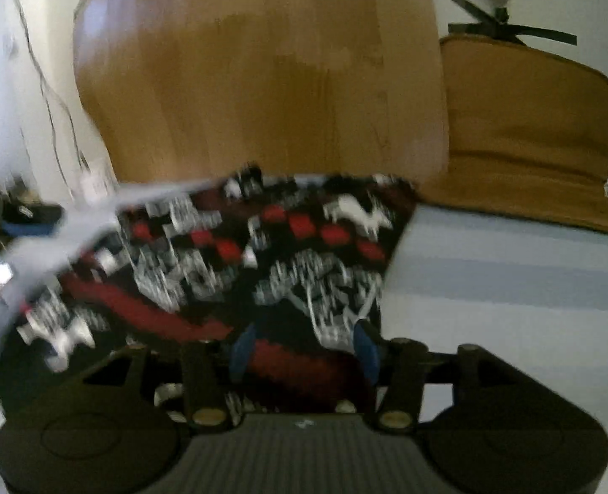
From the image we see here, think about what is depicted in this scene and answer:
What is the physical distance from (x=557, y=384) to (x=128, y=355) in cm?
25.0

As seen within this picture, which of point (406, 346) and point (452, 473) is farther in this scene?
point (406, 346)

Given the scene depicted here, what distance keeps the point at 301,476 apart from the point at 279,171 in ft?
1.696

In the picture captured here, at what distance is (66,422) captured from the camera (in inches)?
1.70

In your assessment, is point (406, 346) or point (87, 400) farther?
point (406, 346)

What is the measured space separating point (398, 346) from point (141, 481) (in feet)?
0.279

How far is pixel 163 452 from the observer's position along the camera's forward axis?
1.68 inches

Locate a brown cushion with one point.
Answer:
(528,128)

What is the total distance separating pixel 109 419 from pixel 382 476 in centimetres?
5.4

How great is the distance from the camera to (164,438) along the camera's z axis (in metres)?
0.047

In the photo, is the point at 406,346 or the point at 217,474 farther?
the point at 406,346

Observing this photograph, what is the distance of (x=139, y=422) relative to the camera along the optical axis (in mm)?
49

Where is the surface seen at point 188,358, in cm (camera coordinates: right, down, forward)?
(-3.5, 3.3, 8.4)

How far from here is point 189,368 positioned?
3.07 inches

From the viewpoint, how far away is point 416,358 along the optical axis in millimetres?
85

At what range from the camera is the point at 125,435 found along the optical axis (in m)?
0.045

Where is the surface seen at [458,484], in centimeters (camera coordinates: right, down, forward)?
(2.5, 3.8, 3.5)

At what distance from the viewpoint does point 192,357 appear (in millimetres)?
85
